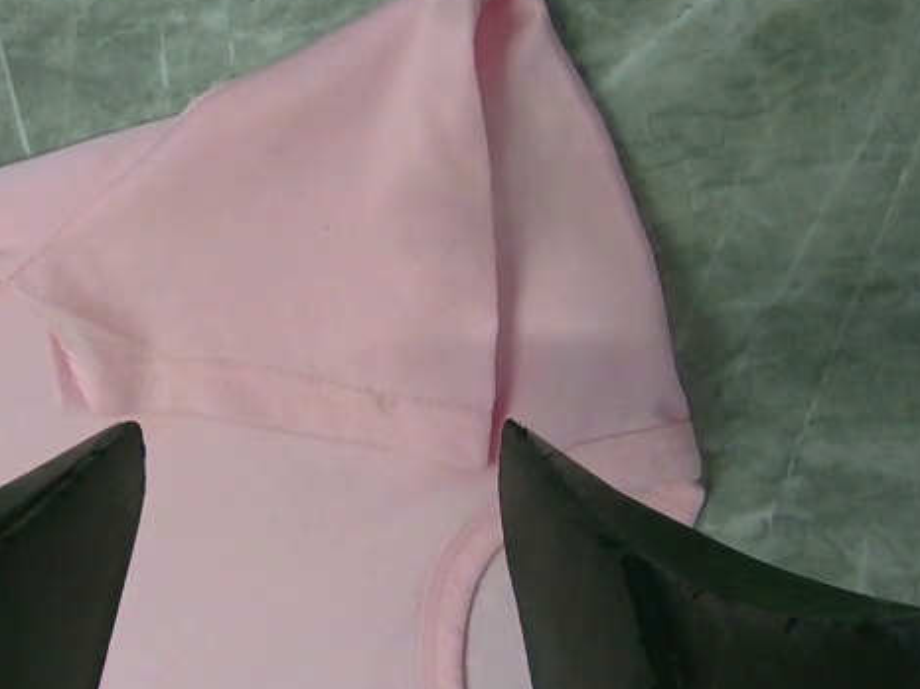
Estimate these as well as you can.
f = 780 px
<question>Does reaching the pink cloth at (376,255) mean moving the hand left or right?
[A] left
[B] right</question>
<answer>B</answer>
